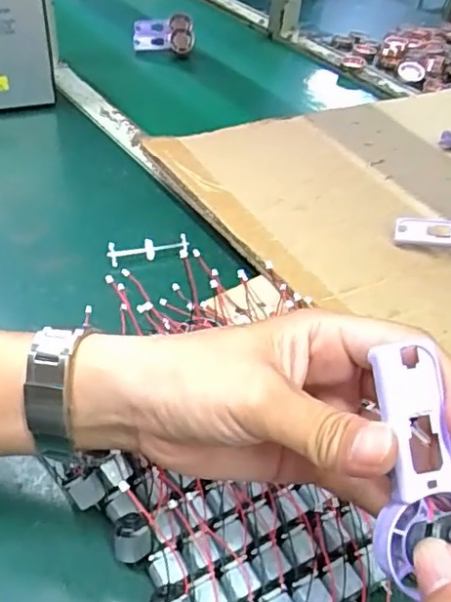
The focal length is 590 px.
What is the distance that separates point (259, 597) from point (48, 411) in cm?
14.6

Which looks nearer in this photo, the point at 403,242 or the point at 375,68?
the point at 403,242

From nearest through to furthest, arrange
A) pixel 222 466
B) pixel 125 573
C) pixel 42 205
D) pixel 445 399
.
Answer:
pixel 445 399
pixel 222 466
pixel 125 573
pixel 42 205

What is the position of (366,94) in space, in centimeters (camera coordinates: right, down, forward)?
(21.6, -31.5, 93.7)

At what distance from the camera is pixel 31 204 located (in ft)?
2.06

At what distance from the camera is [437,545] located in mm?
190

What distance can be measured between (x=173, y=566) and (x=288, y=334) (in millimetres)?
151

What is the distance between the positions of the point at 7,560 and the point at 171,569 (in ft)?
0.31

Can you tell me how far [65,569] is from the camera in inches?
12.53

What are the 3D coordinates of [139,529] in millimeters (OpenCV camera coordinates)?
(-46, 123, 310)

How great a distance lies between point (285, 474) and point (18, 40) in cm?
61.7

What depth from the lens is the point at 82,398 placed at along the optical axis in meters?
0.26

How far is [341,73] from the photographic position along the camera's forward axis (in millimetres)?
988

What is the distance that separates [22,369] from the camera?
27.0cm

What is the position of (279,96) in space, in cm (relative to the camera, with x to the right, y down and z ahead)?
(8.3, -31.3, 93.9)

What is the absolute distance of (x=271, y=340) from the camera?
24.7cm

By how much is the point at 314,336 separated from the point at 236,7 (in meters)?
1.13

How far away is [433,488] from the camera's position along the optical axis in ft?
0.67

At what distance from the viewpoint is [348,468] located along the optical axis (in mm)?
210

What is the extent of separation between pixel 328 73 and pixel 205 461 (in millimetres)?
864

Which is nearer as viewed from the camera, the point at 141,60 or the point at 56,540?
the point at 56,540

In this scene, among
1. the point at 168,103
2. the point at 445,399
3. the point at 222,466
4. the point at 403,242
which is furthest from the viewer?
the point at 168,103

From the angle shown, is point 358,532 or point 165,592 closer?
point 165,592
